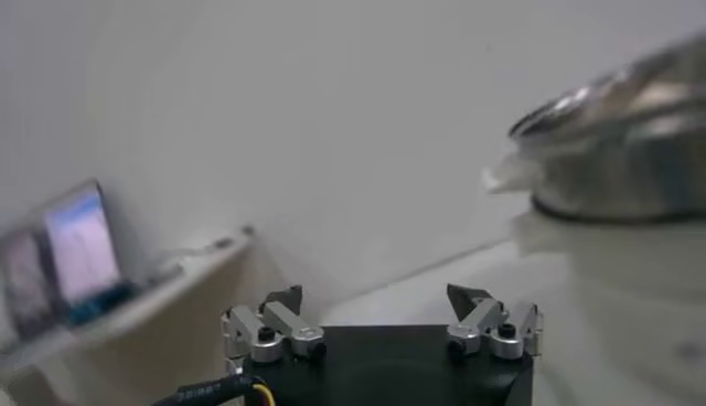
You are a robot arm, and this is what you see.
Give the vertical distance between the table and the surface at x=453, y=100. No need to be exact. Its height is 270 mm.
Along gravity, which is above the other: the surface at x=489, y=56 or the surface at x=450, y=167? It's the surface at x=489, y=56.
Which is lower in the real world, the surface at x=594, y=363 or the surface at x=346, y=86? It's the surface at x=594, y=363.
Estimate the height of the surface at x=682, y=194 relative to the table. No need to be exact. Its height is 168 mm.
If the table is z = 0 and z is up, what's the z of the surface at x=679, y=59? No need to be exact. Its height is 213 mm.
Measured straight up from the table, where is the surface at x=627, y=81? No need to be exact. It's 212 mm up.
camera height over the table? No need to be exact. It's 269 mm up.
